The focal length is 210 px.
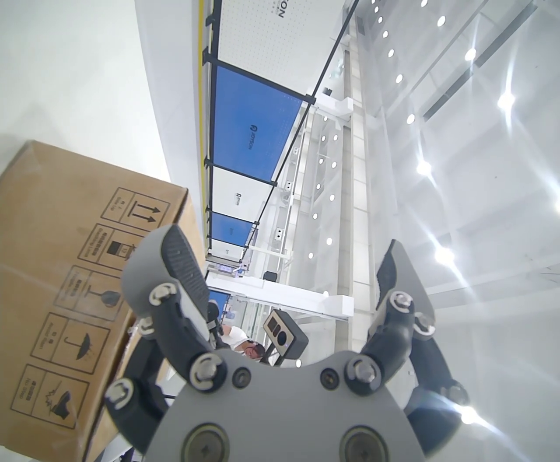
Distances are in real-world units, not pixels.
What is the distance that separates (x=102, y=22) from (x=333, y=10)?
2101mm

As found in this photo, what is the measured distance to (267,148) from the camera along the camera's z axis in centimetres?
275.8

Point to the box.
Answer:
(65, 285)

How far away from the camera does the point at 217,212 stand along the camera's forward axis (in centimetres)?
408.8

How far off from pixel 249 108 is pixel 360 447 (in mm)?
2713

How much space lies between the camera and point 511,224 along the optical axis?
2933 mm

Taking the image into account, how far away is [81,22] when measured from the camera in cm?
18.6

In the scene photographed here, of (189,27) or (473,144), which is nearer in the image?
(189,27)

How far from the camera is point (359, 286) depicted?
5.017 metres

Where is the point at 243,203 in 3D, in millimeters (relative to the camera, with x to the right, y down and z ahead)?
(-755, -510, 3809)

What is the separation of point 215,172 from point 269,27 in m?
1.992

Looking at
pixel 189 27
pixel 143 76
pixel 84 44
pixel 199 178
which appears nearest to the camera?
pixel 84 44

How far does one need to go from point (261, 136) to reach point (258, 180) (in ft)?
2.633

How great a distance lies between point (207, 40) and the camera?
1.836 metres

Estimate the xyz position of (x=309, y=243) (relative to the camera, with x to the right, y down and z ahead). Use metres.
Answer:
(0.868, 0.436, 7.158)

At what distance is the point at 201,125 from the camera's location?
8.002 ft

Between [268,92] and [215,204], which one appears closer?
[268,92]

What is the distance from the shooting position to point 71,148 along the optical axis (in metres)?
0.230
